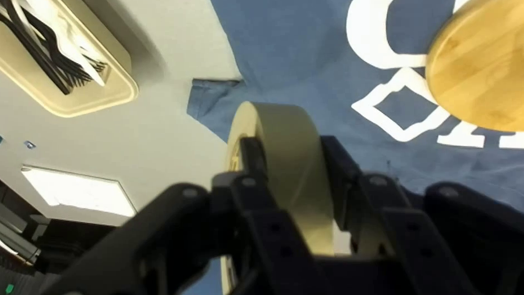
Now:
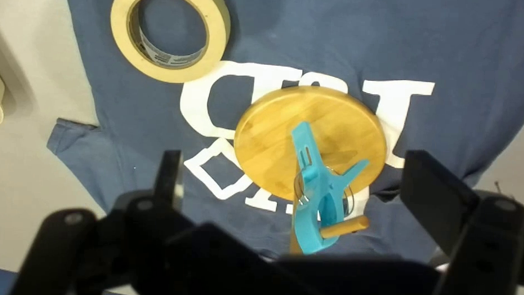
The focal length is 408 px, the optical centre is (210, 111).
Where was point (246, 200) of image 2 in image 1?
[439, 138]
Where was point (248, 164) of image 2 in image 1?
[448, 95]
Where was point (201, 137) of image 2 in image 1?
[377, 71]
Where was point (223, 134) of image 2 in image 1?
[407, 62]
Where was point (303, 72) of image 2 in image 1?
out of view
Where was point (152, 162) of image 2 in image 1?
[310, 111]
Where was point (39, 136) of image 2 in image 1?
[176, 102]
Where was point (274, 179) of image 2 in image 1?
[487, 108]
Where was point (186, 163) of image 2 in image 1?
[354, 106]
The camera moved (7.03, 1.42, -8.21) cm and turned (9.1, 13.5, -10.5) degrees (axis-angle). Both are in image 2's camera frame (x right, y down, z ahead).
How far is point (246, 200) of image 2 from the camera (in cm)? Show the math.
Match in image 1: (439, 138)
Lens distortion: small
Corrected for the turn = (439, 138) rotated by (-9.1, -13.5, 10.5) degrees = (317, 229)
Parallax in x = 317 − 246 = 71 px
Pixels from centre = 317 − 210 = 107 px
Depth = (focal length × move right − pixels from centre × move ahead) ÷ parallax = (408 × 7.03 − 107 × (-8.21)) ÷ 71 = (2868.24 − (-878.47)) ÷ 71 = 3746.71 ÷ 71 = 52.8 cm
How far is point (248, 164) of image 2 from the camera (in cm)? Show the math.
Match in image 1: (448, 95)
Lens distortion: small
Corrected for the turn = (448, 95) rotated by (-9.1, -13.5, 10.5) degrees = (329, 190)
Parallax in x = 329 − 248 = 81 px
Pixels from centre = 329 − 210 = 119 px
Depth = (focal length × move right − pixels from centre × move ahead) ÷ parallax = (408 × 7.03 − 119 × (-8.21)) ÷ 81 = (2868.24 − (-976.99)) ÷ 81 = 3845.23 ÷ 81 = 47.5 cm
